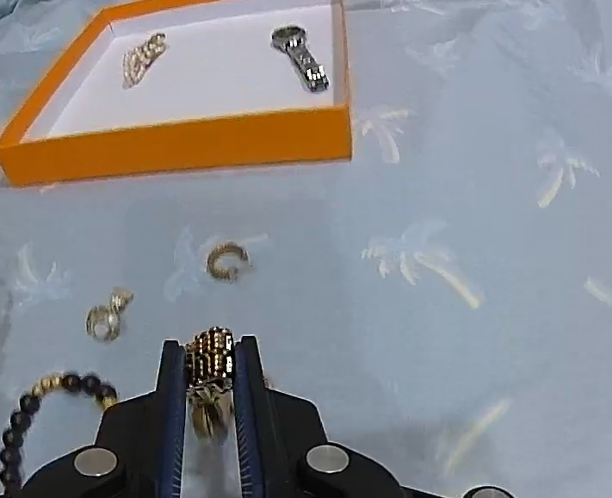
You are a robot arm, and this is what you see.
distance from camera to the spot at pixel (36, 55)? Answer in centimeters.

It's about 42.0 centimeters away.

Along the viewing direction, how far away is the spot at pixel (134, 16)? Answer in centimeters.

About 41.1 centimeters from the camera.

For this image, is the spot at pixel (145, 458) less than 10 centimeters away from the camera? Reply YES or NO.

YES

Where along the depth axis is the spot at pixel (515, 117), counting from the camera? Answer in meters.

0.273 meters, roughly.

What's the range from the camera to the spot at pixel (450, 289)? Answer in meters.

0.205 meters.

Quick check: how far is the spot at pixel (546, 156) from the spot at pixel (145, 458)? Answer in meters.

Close to 0.241 meters.

